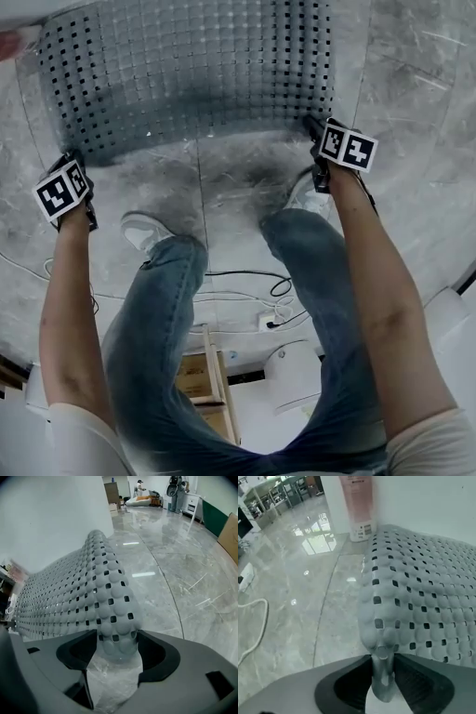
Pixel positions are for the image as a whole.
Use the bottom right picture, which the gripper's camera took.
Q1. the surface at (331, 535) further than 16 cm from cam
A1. Yes.

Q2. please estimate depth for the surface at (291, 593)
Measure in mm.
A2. It's about 220 mm away.

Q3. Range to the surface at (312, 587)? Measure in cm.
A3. The camera is 21.0 cm from the surface at (312, 587).

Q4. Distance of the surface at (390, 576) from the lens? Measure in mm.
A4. I'd estimate 131 mm.

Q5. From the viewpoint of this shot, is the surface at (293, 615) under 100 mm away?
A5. No.

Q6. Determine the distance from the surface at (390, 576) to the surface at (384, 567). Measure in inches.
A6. About 0.7 in.

